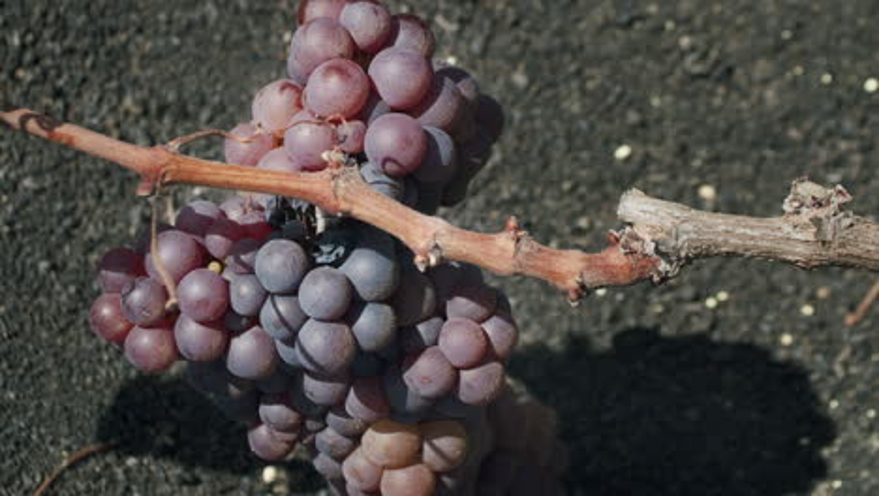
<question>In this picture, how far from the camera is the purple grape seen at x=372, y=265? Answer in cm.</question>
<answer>36.2 centimeters</answer>
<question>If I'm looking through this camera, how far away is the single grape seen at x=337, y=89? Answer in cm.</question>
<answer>36.2 centimeters</answer>
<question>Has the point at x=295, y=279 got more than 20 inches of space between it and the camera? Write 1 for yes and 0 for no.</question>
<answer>0</answer>
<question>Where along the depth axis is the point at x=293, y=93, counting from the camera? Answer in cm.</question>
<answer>38.0 centimeters</answer>
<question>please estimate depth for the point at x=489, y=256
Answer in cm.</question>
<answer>34.8 centimeters</answer>
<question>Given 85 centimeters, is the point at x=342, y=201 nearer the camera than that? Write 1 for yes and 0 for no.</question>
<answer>1</answer>
